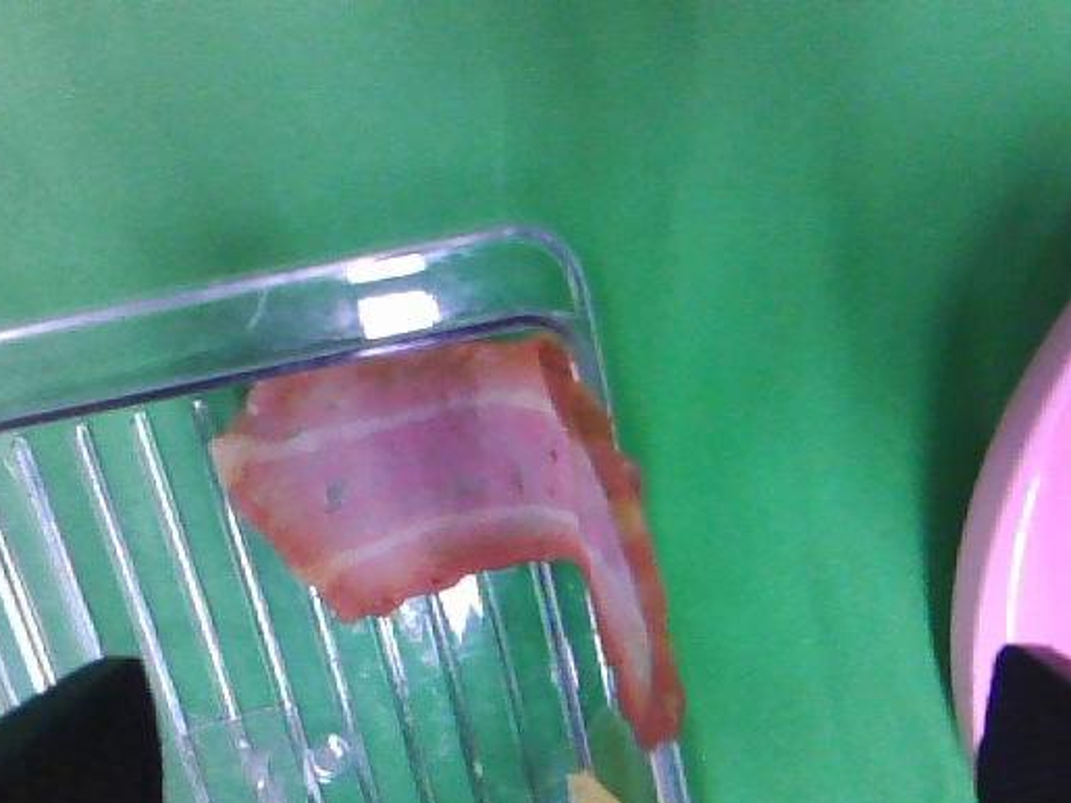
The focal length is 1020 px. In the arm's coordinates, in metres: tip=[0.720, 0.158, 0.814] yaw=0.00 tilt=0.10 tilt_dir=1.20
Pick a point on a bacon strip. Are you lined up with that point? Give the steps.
Bacon strip: pixel (396, 477)
Where the gripper would land: (549, 520)
Gap right in the picture ≈ -0.029 m
Gap up in the picture ≈ 0.007 m
Picture right, in the arm's axes = (cos(yaw), sin(yaw)) = (cos(0.00), sin(0.00)) = (1.000, 0.000)
Picture up, in the arm's axes = (-sin(yaw), cos(yaw)) = (0.000, 1.000)
Move = gap right * picture right + gap up * picture up = -0.029 * (1.000, 0.000) + 0.007 * (0.000, 1.000) = (-0.029, 0.007) m
New position = tip + move = (0.720, 0.158) + (-0.029, 0.007) = (0.691, 0.165) m
Length of the move = sqrt((-0.029)^2 + 0.007^2) = 0.030 m
Lined up (within 0.02 m)? 0.030 >= 0.02, so no
